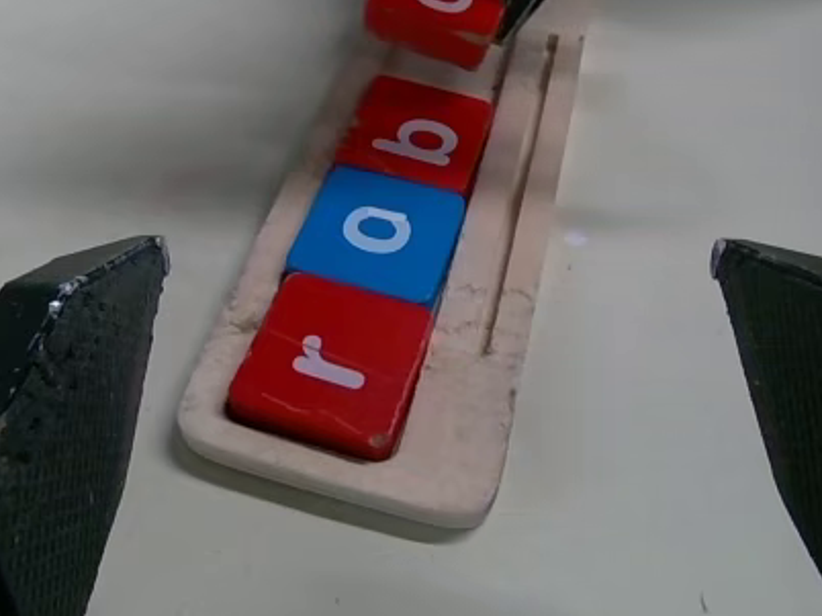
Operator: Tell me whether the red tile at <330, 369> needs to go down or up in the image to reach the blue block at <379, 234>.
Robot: Up
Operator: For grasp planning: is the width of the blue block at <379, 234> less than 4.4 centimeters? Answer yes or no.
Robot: Yes
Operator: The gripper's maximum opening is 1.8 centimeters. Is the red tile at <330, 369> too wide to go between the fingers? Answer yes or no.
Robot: Yes
